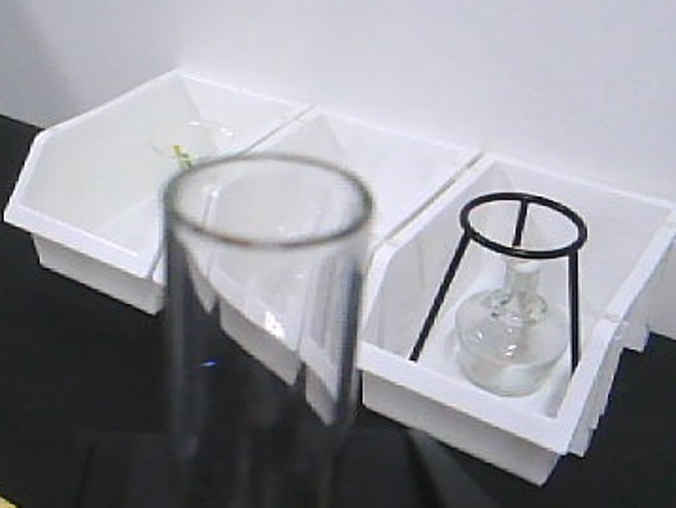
1. Which would the camera see as farther away: point (216,308) or point (610,21)?
Point (610,21).
2. When you look at this photo, can you tell me which of the two, point (297,469) or point (121,257), is positioned farther away from the camera that took it?
Point (121,257).
3. Tell me how far into the scene point (51,365) sits, measured from the camera.
0.681 m.
4. What's the depth of point (557,259) in this frame?
0.629 m.
